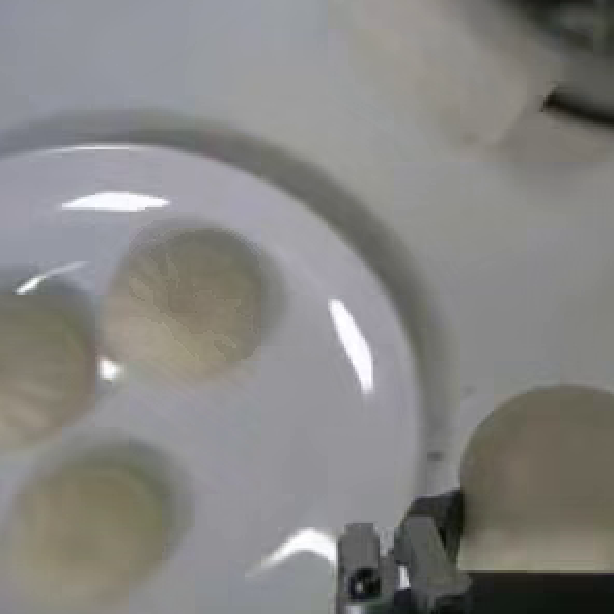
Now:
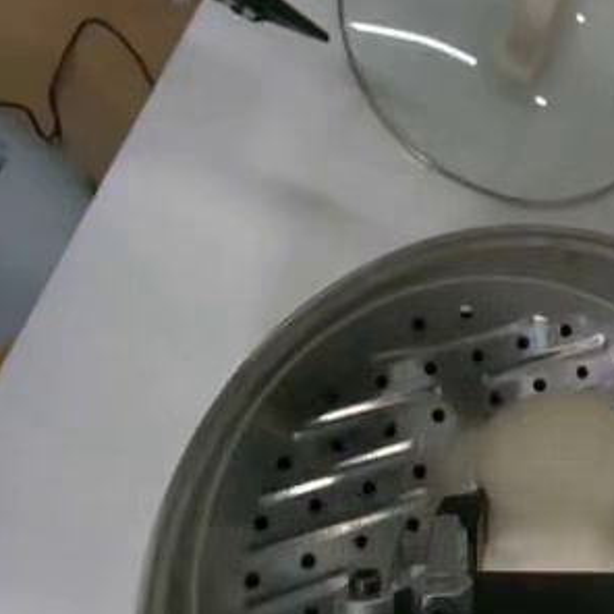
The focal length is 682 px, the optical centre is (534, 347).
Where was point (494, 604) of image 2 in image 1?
on the gripper
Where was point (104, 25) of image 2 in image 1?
out of view
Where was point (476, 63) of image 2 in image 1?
out of view
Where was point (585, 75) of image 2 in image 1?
out of view
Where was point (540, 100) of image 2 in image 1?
out of view
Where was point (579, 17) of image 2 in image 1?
out of view
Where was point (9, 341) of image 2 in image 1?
out of view
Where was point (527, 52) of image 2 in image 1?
out of view
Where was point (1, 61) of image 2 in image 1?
out of view
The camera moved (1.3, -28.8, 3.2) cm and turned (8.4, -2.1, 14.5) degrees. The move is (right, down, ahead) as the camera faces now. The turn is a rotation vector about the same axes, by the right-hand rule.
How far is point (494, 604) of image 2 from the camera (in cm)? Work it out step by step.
In image 1: it moves with the camera, so can't triangulate
Depth by eye ≈ 15.2 cm
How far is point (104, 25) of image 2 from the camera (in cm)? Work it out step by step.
In image 1: out of view, so can't triangulate
Depth by eye ≈ 112.9 cm
